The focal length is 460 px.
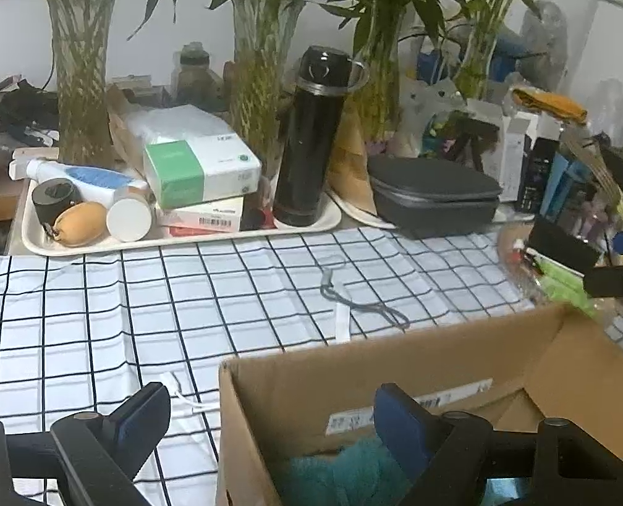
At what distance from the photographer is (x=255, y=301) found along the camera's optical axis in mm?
490

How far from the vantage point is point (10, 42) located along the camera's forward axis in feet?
2.81

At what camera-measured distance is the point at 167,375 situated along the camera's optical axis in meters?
0.38

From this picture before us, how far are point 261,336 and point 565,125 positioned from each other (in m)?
0.69

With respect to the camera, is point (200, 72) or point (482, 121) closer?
point (482, 121)

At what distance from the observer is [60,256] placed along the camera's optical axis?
46.9 cm

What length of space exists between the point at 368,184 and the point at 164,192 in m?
0.29

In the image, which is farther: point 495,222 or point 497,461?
point 495,222

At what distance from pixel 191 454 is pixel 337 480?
0.567 ft

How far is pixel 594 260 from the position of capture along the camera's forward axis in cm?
64.8

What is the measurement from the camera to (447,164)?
74.7 centimetres

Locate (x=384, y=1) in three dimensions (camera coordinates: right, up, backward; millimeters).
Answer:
(128, 418, -673)

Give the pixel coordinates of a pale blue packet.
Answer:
[503, 490]

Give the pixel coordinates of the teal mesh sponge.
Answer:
(333, 477)

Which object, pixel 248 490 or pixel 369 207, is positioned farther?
pixel 369 207

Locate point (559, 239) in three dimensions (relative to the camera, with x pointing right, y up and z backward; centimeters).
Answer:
(40.2, 2.8, -66.6)

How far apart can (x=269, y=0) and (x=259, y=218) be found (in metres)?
0.30

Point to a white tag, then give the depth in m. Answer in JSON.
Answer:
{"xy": [343, 324], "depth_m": 0.489}

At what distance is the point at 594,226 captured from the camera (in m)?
0.70

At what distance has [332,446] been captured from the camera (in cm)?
25.5

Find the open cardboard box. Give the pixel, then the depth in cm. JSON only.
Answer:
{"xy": [605, 363], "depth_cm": 27.1}
